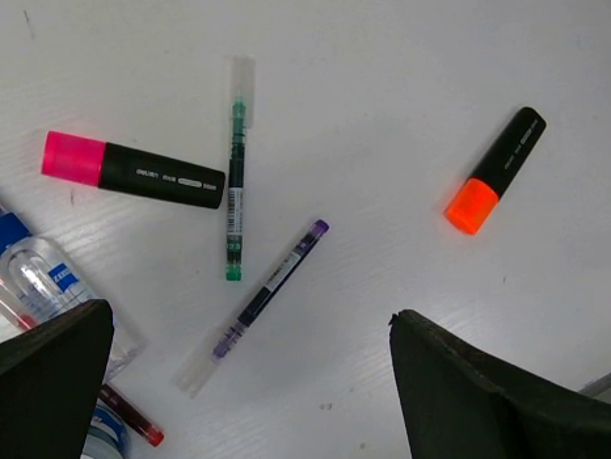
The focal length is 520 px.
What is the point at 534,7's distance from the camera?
40.8 centimetres

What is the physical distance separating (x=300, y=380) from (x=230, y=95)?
0.630 feet

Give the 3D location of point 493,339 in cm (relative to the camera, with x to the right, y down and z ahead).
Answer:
(14.0, 8.2, 38.9)

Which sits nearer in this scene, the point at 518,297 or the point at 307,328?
the point at 307,328

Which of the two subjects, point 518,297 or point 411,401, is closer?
point 411,401

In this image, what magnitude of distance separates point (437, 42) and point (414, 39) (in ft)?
0.06

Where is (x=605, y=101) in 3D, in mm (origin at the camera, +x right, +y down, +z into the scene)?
(236, -101, 428)

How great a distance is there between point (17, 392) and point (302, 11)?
0.32 meters

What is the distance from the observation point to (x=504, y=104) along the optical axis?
397 millimetres

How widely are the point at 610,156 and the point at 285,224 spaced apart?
0.907 ft

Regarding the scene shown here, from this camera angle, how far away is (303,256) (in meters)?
0.34

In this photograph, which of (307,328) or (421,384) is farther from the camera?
(307,328)

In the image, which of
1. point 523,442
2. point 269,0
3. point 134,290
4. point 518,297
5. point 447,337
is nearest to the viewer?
point 523,442

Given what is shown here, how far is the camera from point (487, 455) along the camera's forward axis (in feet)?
0.27

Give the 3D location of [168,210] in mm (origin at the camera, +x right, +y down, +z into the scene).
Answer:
(-85, -12, 315)

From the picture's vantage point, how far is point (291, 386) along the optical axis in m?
0.34

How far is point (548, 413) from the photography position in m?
0.07

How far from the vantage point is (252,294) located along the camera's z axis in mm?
331

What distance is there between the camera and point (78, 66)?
0.30 metres

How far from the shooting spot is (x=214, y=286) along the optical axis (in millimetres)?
323

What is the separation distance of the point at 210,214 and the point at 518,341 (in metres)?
0.25

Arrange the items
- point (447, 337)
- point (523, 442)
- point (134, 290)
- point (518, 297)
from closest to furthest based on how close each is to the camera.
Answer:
point (523, 442) → point (447, 337) → point (134, 290) → point (518, 297)

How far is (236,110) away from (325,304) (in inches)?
5.48
